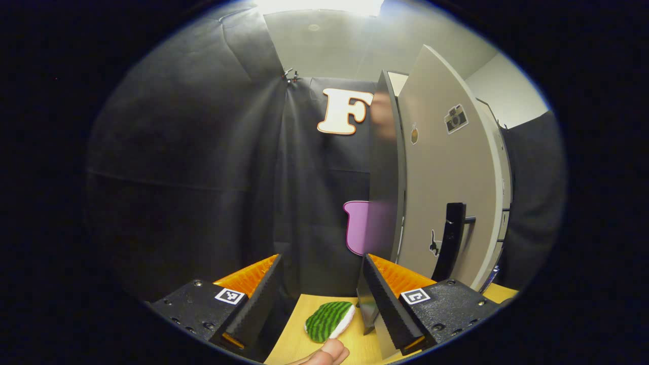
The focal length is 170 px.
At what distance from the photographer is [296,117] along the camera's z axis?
720 millimetres

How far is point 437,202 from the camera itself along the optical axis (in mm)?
215

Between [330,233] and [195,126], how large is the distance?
25.85 inches

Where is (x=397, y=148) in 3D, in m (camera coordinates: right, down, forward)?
(0.171, -0.094, 0.343)

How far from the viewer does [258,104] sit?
443mm

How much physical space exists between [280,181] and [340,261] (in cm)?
49.2

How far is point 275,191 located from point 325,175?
22.7cm

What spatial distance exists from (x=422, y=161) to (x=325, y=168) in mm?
467

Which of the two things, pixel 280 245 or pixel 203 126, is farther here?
pixel 280 245

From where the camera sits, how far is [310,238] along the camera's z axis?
678 mm

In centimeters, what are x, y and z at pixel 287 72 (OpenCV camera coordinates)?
(-20.2, -69.3, 66.7)

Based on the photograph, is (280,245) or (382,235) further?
(280,245)

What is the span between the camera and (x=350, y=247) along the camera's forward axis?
2.207ft

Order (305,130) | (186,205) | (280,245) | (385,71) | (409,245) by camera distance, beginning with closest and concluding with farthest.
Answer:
(186,205)
(409,245)
(385,71)
(280,245)
(305,130)

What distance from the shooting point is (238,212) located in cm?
36.1

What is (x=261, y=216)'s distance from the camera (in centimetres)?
50.6

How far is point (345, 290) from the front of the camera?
0.656 m

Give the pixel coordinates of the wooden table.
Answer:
[297,340]

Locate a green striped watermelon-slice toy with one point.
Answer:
(329, 320)
